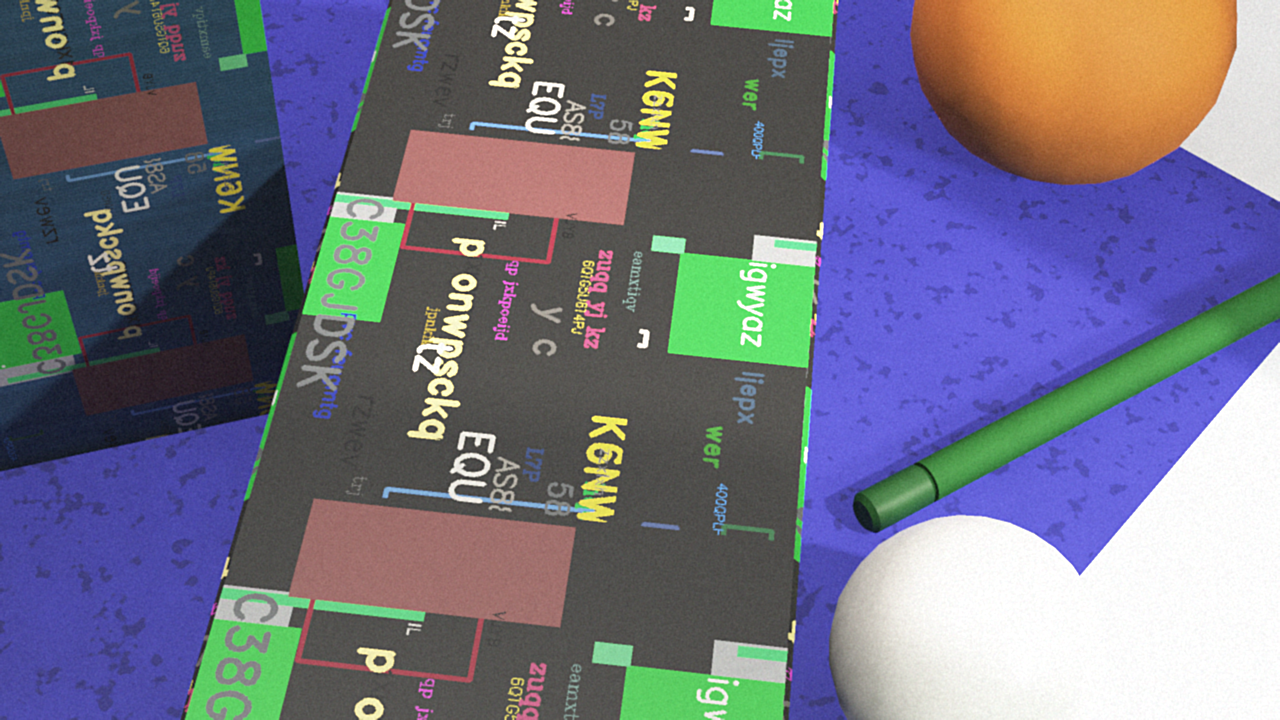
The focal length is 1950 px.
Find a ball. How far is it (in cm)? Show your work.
Position in the image: (966, 628)
Endpoints: (834, 617), (1099, 617)
Span in the image = 1099 - 834 = 265 px
Real span: about 4.0 cm
Distance from the camera = focal length * real span / span in the image = 1950 * 4.0 / 265 = 29.4 cm
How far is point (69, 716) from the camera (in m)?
0.318
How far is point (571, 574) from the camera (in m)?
0.248
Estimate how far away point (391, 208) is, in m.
0.287
